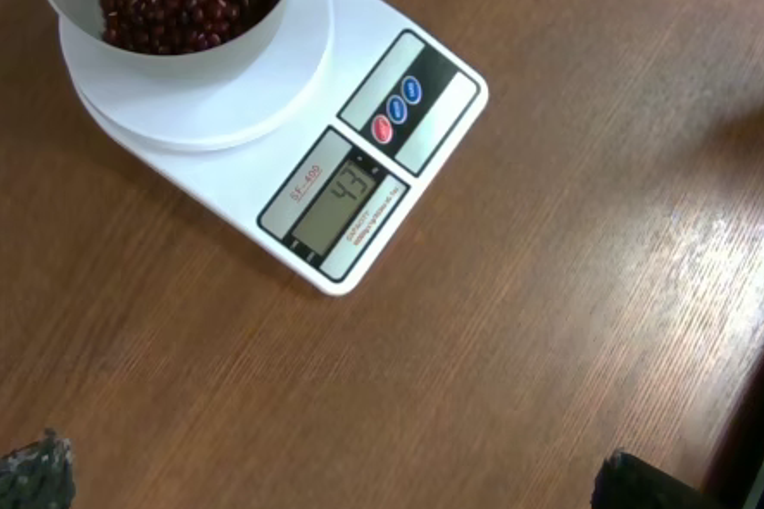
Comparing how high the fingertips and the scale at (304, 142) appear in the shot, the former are lower.
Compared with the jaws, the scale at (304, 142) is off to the left.
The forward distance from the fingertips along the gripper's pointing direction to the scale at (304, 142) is 23.0 cm.
